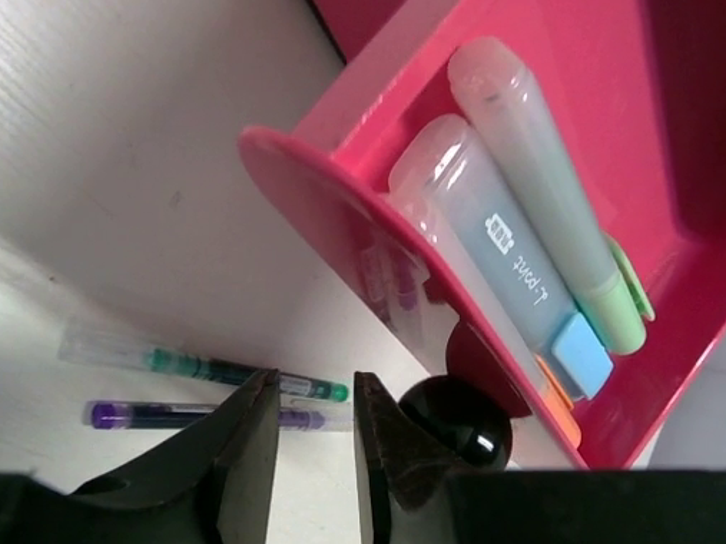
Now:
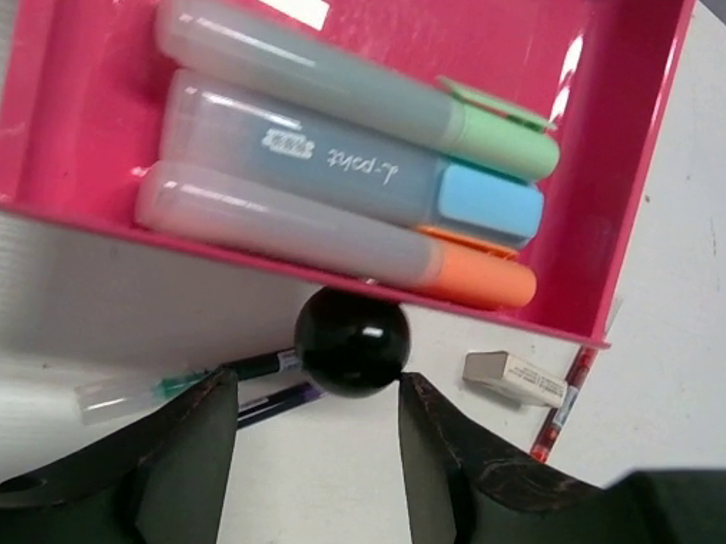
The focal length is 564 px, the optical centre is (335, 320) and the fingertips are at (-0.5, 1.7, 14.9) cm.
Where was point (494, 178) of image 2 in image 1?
[595, 337]
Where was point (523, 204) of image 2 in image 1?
[598, 368]
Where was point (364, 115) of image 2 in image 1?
[556, 241]
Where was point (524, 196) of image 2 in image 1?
[602, 362]
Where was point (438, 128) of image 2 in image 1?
[595, 282]
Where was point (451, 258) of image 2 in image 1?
[547, 393]
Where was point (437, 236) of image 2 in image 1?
[537, 366]
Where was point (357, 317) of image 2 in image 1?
[473, 417]
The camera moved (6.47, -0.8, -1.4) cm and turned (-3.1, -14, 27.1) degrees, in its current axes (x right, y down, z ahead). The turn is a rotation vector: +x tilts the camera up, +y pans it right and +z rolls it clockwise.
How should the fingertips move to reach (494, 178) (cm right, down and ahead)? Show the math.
Match in image 1: (595, 337)
Lens distortion: small
With the camera's turn undone = (595, 337) rotated by (3.1, 14, -27.1) degrees = (751, 132)
Parallax in x = 751 - 494 = 257 px
Pixels from centre = 751 - 335 = 416 px
Depth = (focal length * move right - pixels from centre * move ahead) / parallax = (564 * 6.47 - 416 * (-1.4)) / 257 = (3649.08 - (-582.4)) / 257 = 4231.48 / 257 = 16.5 cm
Right of the camera = (x - centre x) * depth / focal length = (494 - 335) * 16.5 / 564 = 4.7 cm
Down from the camera = (y - centre y) * depth / focal length = (178 - 320) * 16.5 / 564 = -4.2 cm
Offset = (right, down, depth) - fingertips = (4.7, -4.2, 16.5) - (-0.5, 1.7, 14.9) = (5.2, -5.9, 1.6) cm
Would closing now pinch that exact spot? no
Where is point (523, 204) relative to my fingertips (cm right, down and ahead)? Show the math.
Match in image 1: (598, 368)
Lens distortion: small
With the camera's turn undone = (598, 368) rotated by (3.1, 14, -27.1) degrees = (771, 162)
Parallax in x = 771 - 523 = 248 px
Pixels from centre = 771 - 335 = 436 px
Depth = (focal length * move right - pixels from centre * move ahead) / parallax = (564 * 6.47 - 436 * (-1.4)) / 248 = (3649.08 - (-610.4)) / 248 = 4259.48 / 248 = 17.2 cm
Right of the camera = (x - centre x) * depth / focal length = (523 - 335) * 17.2 / 564 = 5.7 cm
Down from the camera = (y - centre y) * depth / focal length = (204 - 320) * 17.2 / 564 = -3.5 cm
Offset = (right, down, depth) - fingertips = (5.7, -3.5, 17.2) - (-0.5, 1.7, 14.9) = (6.2, -5.2, 2.3) cm
Would closing now pinch that exact spot? no
